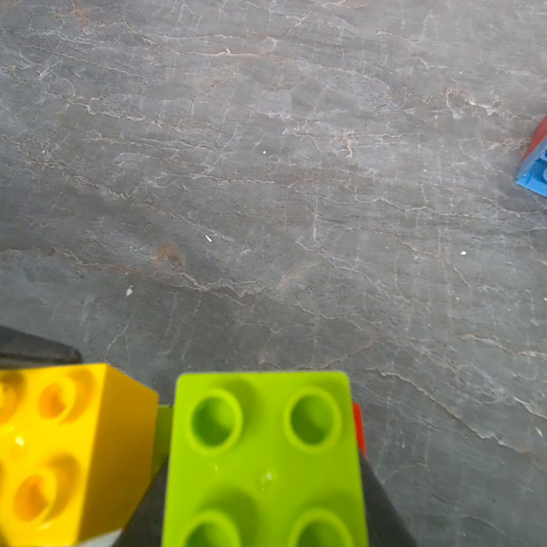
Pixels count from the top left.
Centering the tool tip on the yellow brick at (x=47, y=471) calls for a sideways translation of 42mm to the left.
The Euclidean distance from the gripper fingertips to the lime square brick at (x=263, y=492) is 44mm.
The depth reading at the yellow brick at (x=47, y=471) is 67mm.
